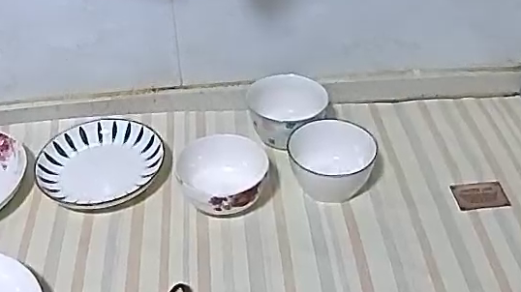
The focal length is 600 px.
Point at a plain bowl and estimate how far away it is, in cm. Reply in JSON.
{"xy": [331, 158], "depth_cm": 76.6}
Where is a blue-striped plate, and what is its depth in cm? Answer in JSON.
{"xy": [99, 160], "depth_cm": 82.7}
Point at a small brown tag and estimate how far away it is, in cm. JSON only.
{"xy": [479, 194], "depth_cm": 74.0}
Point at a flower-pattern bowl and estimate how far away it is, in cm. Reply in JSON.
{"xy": [223, 172], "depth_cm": 77.2}
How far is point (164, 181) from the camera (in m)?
0.789
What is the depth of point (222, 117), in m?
0.889
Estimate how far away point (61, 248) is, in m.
0.703
